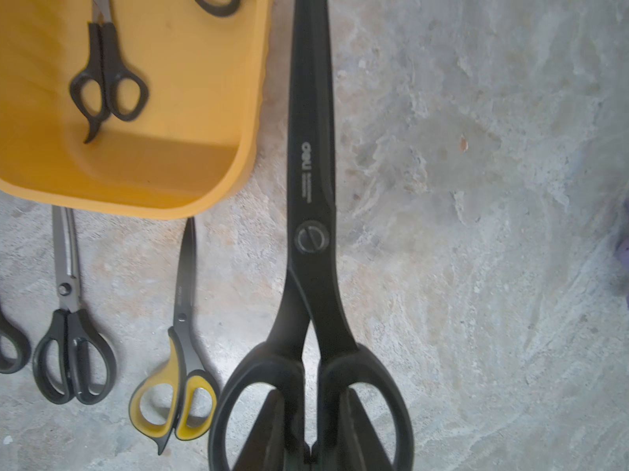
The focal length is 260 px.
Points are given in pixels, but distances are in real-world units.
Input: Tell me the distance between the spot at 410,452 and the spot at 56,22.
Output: 32.1 centimetres
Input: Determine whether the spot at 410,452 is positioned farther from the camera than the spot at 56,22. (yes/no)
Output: no
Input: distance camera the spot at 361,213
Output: 21.1 centimetres
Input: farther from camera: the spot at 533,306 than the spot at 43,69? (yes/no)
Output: yes
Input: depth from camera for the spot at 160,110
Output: 20.2 centimetres
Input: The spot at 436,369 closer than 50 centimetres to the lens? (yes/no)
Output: yes
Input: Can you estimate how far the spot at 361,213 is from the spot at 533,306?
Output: 15.9 centimetres
